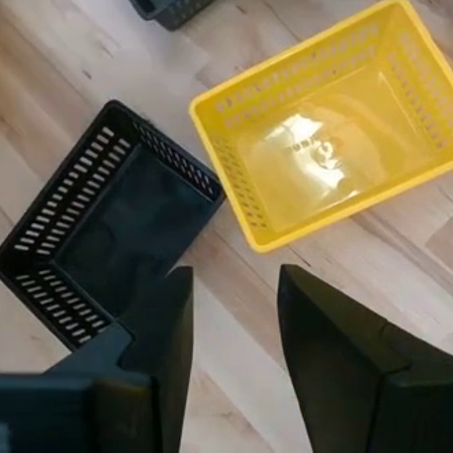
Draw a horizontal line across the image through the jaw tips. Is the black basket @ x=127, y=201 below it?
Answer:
No.
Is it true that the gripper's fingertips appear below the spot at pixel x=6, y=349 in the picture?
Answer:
No.
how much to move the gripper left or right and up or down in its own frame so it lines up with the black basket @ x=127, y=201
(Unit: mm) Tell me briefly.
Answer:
Shift 67 millimeters to the left and 66 millimeters down.
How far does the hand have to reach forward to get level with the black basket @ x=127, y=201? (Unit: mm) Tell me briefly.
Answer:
247 millimeters.
